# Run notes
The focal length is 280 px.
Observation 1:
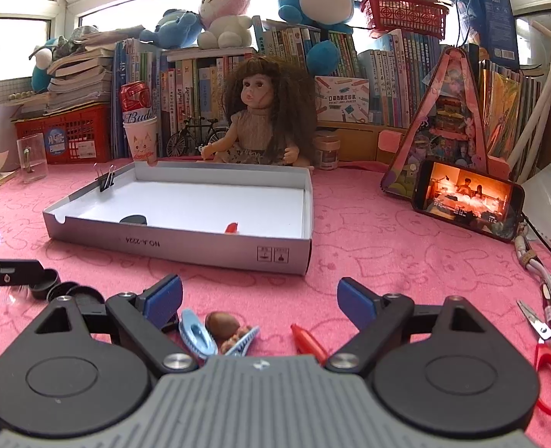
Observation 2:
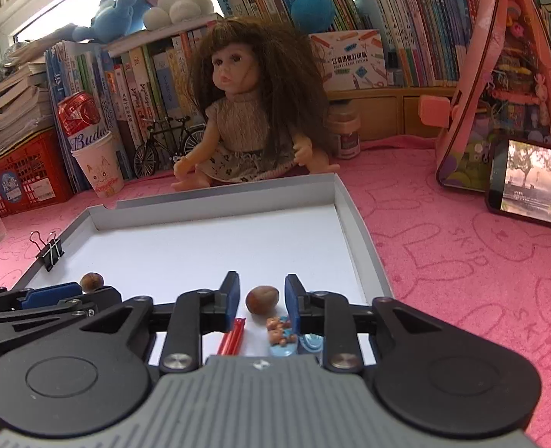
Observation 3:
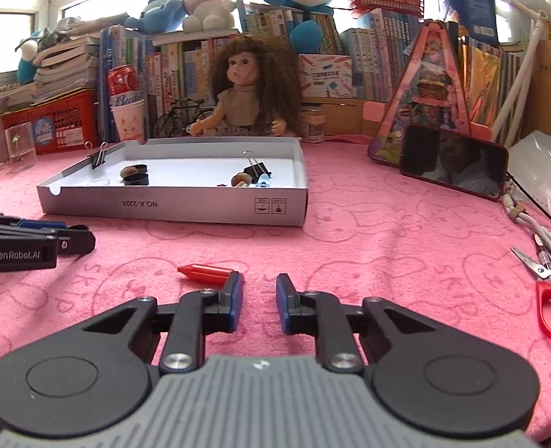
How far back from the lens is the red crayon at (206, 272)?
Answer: 18.1 centimeters
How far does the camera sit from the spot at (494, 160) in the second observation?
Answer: 22.5 centimeters
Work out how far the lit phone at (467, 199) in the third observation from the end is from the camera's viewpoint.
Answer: 33.6 centimeters
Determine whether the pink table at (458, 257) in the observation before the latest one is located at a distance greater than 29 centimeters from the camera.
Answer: no
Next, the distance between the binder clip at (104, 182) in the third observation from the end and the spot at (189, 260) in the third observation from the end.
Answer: 23.4 centimeters
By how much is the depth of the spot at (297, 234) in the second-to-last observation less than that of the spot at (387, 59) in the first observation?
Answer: 25.5 centimeters
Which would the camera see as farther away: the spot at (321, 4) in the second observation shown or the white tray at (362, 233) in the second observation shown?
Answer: the spot at (321, 4) in the second observation shown
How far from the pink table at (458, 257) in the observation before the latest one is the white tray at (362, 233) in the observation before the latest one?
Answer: 9.1 centimeters
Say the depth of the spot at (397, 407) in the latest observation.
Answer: 4.2 centimeters
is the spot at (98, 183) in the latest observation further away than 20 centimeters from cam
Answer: yes
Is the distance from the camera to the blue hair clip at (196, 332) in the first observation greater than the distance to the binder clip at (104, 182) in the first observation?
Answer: no
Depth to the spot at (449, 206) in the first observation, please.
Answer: 35.3 centimeters
